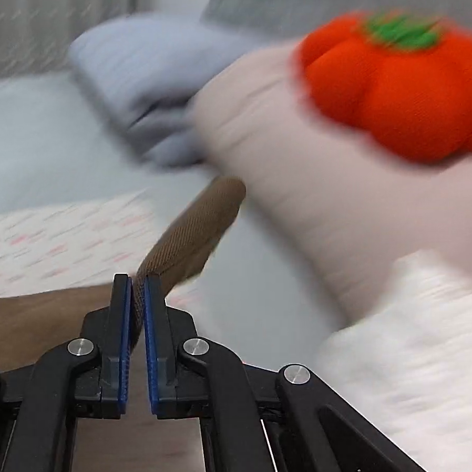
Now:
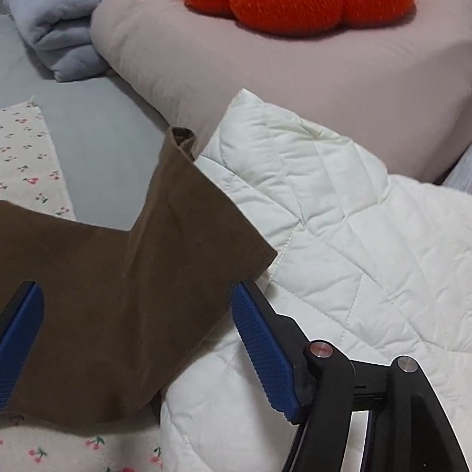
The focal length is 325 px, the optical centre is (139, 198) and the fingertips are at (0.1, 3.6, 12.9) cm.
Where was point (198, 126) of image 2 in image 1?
[340, 256]
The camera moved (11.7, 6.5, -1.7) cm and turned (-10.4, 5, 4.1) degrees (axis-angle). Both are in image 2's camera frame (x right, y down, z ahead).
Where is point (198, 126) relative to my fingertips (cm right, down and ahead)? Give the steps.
Match in image 1: (340, 256)
Lens distortion: too large to triangulate
Depth by eye: about 33.7 cm
Right of the camera: about 6.3 cm
Down from the camera: about -7.7 cm
Offset = (right, down, depth) - fingertips = (6.3, -7.7, 33.7) - (0.1, 3.6, 12.9) = (6.2, -11.3, 20.8) cm
Would closing now pinch that exact spot? no
